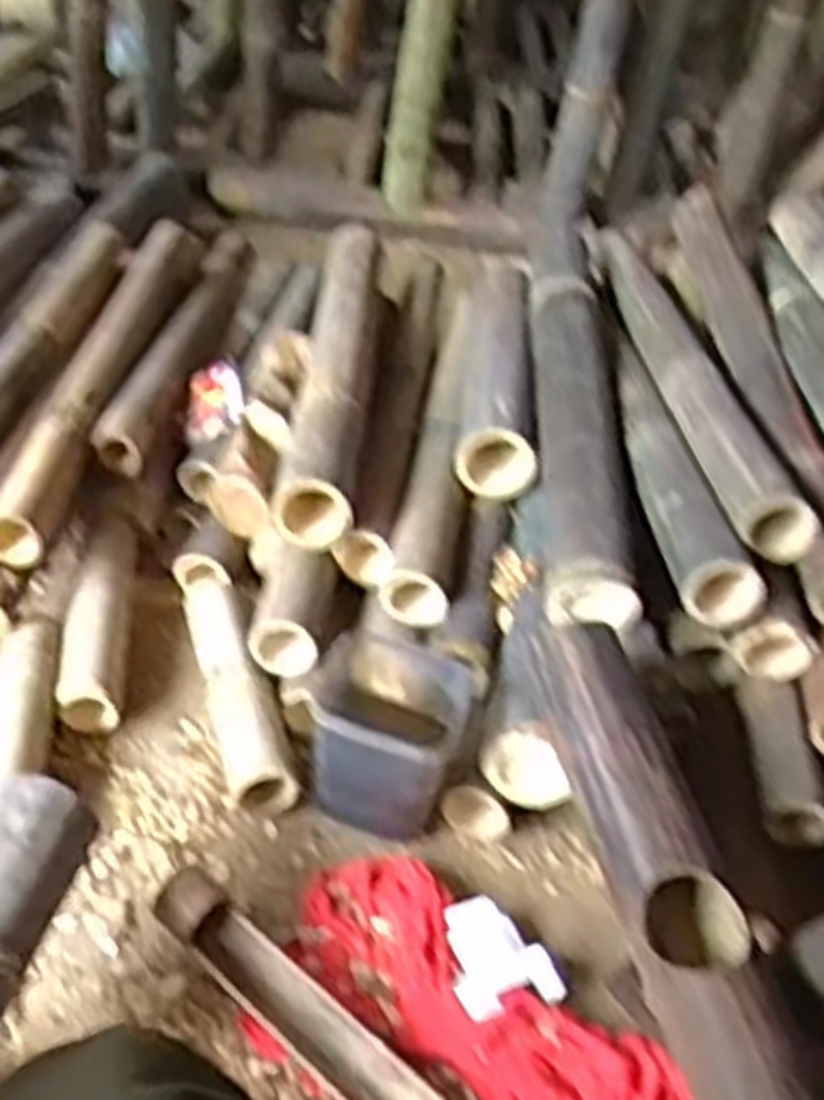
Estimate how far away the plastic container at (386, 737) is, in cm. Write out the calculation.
Endpoints: (395, 639), (395, 841)
Real span ~ 16.3 cm
Apparent span = 841 - 639 = 202 px
Focal length ~ 1190 px
Distance = focal length * real span / apparent span = 1190 * 16.3 / 202 = 96.0 cm
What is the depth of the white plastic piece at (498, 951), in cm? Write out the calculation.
Endpoints: (468, 897), (496, 1017)
Real span ~ 8.9 cm
Apparent span = sqrt((496 - 468)**2 + (1017 - 897)**2) = 123 px
Distance = focal length * real span / apparent span = 1190 * 8.9 / 123 = 86.1 cm
